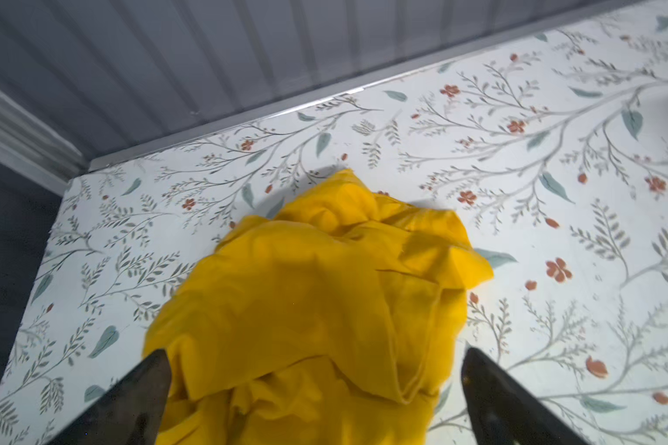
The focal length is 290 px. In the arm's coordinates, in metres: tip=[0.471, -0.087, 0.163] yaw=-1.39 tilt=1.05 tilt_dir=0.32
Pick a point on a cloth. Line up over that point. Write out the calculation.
Cloth: pixel (321, 389)
Where the gripper would land: (346, 381)
Error right in the picture ≈ -0.015 m
Error up in the picture ≈ -0.003 m
Picture right, in the arm's axes = (cos(yaw), sin(yaw)) = (cos(-1.39), sin(-1.39)) = (0.180, -0.984)
Picture up, in the arm's axes = (-sin(yaw), cos(yaw)) = (0.984, 0.180)
Move = error right · picture right + error up · picture up = -0.015 · (0.180, -0.984) + (-0.003) · (0.984, 0.180) = (-0.006, 0.014) m
Goal = tip + move = (0.471, -0.087) + (-0.006, 0.014) = (0.465, -0.073) m
Length of the move = √((-0.006)² + 0.014²) = 0.015 m
Lined up to begin with (within 0.02 m)? 0.015 < 0.02, so yes
